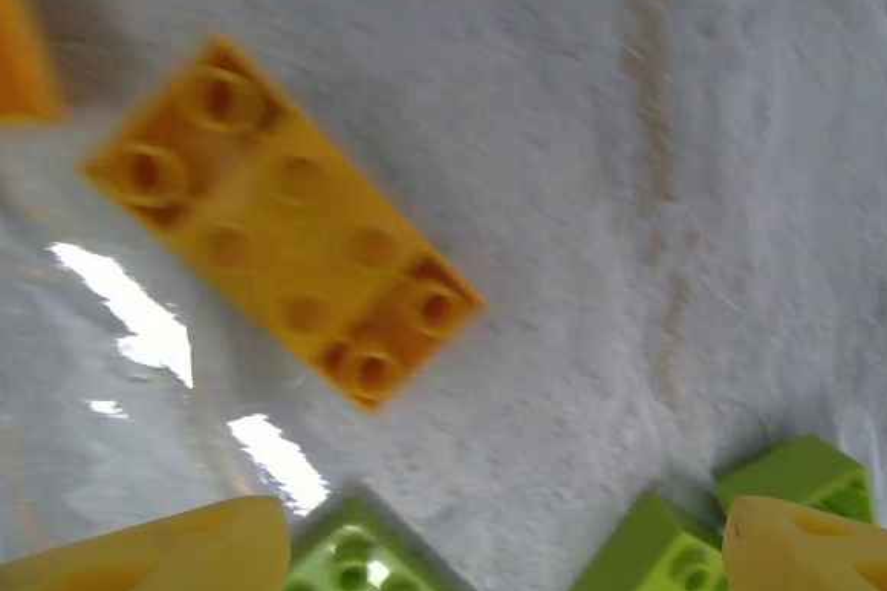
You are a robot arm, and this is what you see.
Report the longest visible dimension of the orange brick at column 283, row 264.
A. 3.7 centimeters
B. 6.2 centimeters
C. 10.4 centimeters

B

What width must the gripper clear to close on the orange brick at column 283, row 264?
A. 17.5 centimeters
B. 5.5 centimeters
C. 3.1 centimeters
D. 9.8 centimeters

C

